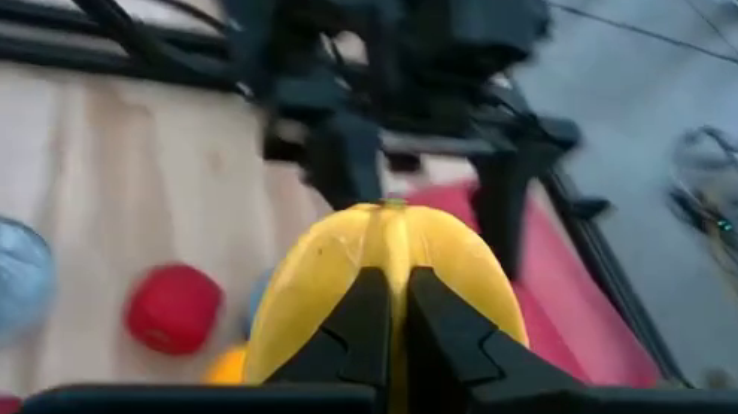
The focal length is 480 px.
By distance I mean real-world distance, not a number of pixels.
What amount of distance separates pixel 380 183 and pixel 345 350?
174 mm

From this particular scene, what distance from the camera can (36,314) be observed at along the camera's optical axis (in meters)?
0.313

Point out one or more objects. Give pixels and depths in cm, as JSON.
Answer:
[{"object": "yellow fruit", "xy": [367, 241], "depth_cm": 11.4}]

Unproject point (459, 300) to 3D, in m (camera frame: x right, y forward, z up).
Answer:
(0.016, 0.089, -0.017)

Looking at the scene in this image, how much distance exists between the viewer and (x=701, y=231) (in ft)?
8.720

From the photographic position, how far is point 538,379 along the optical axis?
2.43 inches

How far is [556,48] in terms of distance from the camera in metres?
3.207

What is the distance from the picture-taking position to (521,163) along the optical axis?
267mm

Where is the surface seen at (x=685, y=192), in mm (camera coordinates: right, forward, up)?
(1769, 2792, 79)

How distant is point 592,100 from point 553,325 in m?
2.833

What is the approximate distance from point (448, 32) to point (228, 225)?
283 mm

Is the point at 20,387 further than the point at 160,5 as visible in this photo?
No

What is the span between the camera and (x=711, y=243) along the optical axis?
8.636 ft

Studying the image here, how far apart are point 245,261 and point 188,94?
201 millimetres

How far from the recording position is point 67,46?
0.452 meters

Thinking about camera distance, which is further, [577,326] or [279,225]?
[577,326]

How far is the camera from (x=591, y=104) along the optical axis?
2955mm

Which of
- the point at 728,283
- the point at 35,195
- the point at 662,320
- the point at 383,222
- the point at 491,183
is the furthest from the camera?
the point at 728,283
